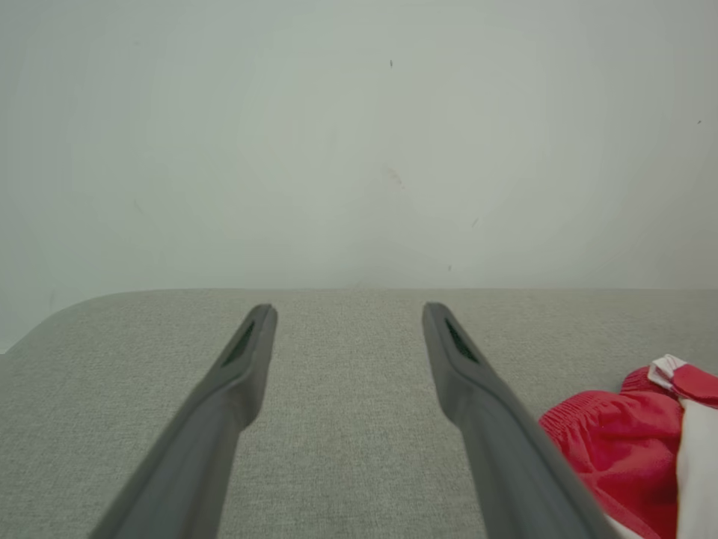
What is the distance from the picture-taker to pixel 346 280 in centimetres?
69.7

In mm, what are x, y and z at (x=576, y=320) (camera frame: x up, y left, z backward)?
(-53, -227, -388)

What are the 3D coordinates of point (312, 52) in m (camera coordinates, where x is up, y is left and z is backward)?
(0.316, 0.068, -0.540)

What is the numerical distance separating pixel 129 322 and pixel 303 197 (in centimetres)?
35.3

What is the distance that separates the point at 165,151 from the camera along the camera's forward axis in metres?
0.570

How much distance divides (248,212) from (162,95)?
21.2 cm

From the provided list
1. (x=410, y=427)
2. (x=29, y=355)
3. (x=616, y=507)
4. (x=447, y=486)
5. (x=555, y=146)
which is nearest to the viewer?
(x=616, y=507)

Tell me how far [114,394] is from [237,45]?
19.36 inches

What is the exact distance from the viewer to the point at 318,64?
547mm

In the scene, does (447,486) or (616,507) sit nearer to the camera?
(616,507)

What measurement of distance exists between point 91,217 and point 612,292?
0.796m

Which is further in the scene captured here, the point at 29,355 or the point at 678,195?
the point at 678,195

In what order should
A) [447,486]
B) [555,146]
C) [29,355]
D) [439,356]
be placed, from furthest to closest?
[555,146], [29,355], [447,486], [439,356]

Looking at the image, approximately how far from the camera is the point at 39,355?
0.311 metres

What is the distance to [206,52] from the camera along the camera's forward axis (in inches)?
20.57

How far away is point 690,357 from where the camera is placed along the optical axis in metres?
0.335

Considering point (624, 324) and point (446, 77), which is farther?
point (446, 77)

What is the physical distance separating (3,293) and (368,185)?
2.316ft

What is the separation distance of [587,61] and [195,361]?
701mm

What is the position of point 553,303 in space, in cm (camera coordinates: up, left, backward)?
(-4.0, -22.4, -42.9)

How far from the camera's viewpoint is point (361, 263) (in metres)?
0.694

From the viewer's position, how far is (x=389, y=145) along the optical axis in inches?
23.92

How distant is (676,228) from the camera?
74.6cm
